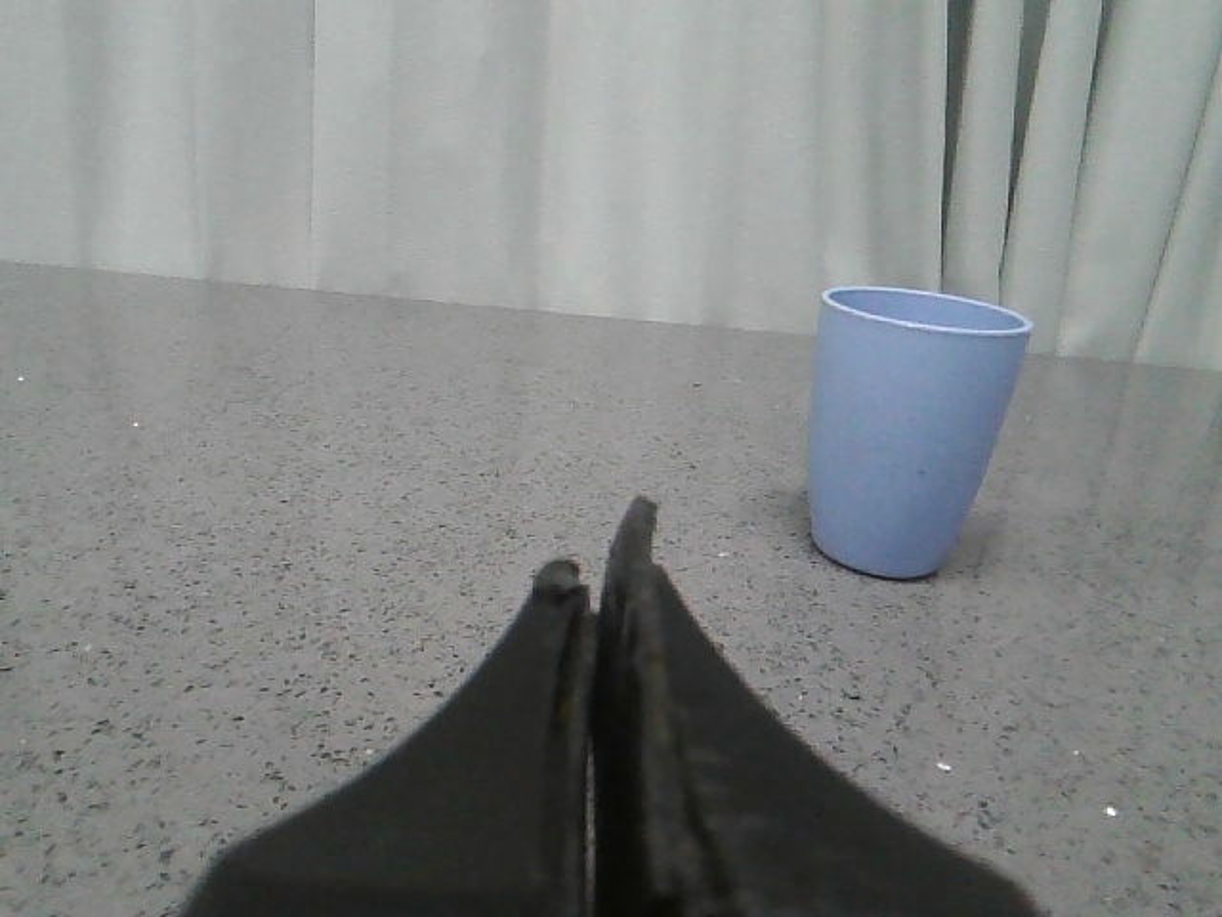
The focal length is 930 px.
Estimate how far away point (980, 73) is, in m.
0.727
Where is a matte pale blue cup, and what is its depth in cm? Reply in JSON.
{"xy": [911, 430], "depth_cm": 34.3}
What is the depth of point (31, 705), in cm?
25.6
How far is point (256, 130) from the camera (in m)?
0.729
